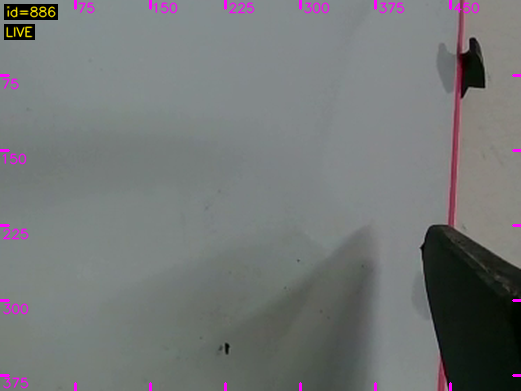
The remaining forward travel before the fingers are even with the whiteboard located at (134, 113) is 88 mm.
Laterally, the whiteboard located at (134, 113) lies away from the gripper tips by 62 mm to the left.
